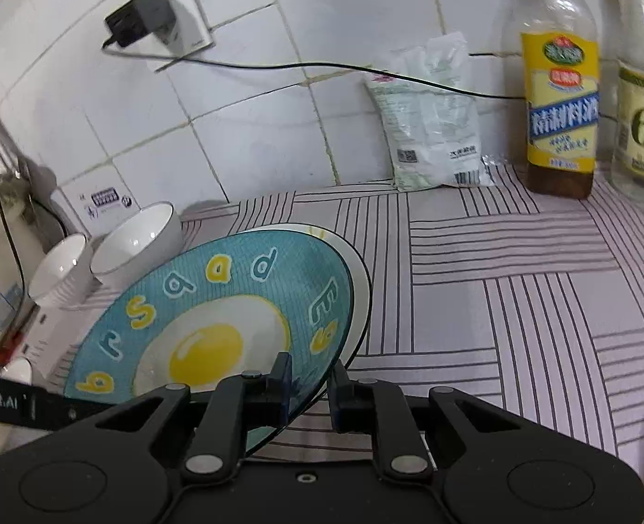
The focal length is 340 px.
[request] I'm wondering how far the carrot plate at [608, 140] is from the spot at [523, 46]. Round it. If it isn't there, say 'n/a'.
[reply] n/a
[request] Point to the blue plate, then give the depth in centimeters. If it isn't there, say 'n/a'.
[reply] [218, 317], 22 cm
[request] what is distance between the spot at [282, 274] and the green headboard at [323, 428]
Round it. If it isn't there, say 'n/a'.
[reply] n/a
[request] Find a white bag. Give the pixel, then the depth in centimeters. If it isn't there, say 'n/a'.
[reply] [432, 121], 28 cm
